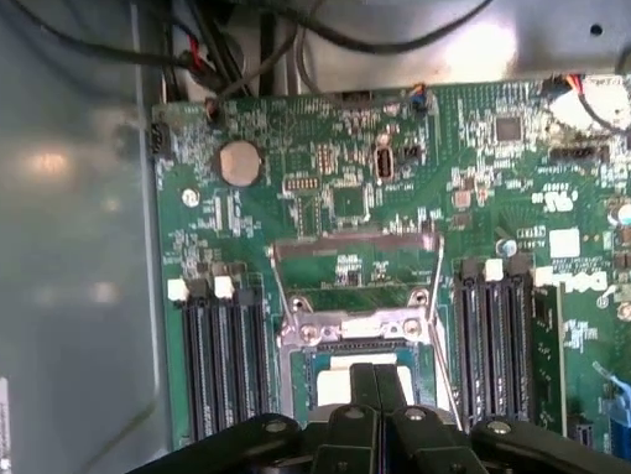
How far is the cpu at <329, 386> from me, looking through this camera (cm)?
It's 21.8 centimetres away.
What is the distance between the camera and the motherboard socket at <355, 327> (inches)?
The camera is 8.6 inches from the motherboard socket at <355, 327>.
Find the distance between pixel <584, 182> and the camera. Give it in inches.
Looks like 8.4 inches.
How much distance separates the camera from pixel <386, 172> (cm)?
Maybe 20.9 centimetres.
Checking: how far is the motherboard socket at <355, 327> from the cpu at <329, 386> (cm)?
~2.9 centimetres
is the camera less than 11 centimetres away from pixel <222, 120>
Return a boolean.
False
